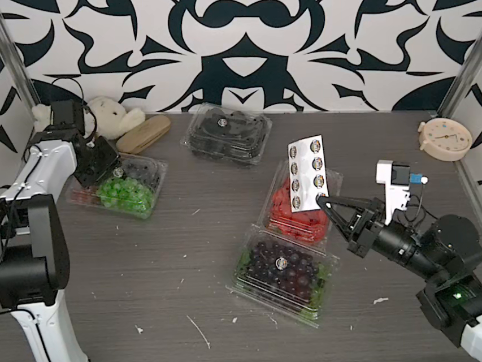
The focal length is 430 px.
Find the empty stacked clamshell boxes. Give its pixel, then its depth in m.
(217, 128), 1.090 m
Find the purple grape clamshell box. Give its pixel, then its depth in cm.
(294, 279), 84.2 cm
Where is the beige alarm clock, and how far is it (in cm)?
(441, 138), 114.0 cm
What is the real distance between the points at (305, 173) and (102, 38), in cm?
66.5
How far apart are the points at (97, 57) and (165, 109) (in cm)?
24.2
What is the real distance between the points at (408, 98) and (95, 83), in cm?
88.9
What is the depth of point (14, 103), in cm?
114.6
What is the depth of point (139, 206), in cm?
96.5
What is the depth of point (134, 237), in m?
0.986
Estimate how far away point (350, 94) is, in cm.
123.0
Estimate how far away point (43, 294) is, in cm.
53.8
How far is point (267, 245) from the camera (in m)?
0.897
